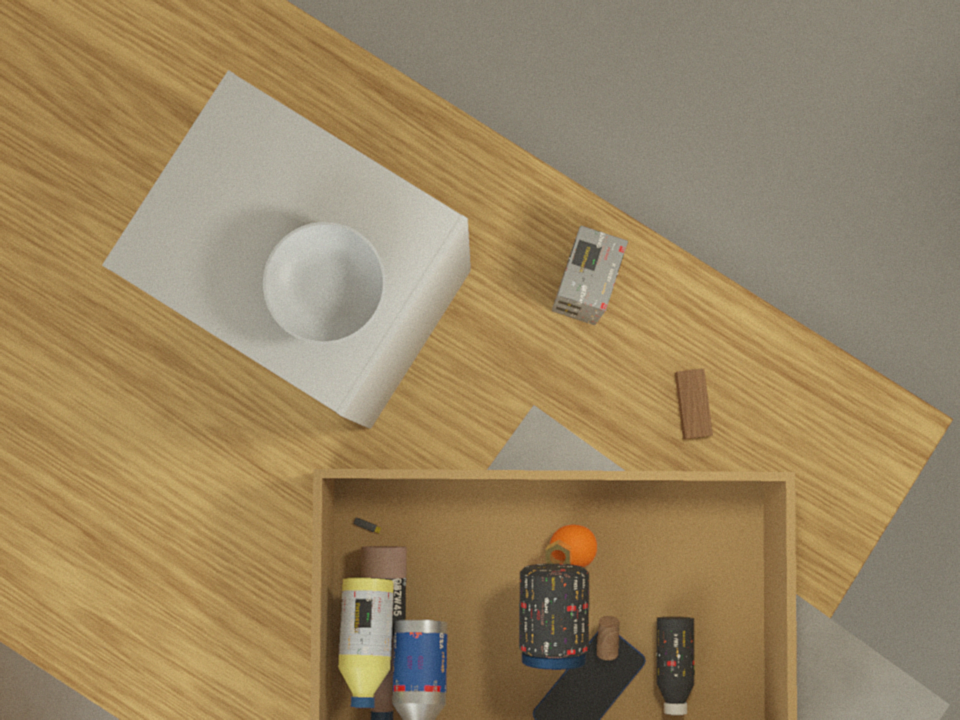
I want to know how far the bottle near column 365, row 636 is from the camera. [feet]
Roughly 6.7 feet.
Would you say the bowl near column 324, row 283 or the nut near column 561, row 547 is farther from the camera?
The nut.
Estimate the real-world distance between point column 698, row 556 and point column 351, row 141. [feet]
Roughly 2.4 feet.
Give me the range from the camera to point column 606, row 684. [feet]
Roughly 7.1 feet.
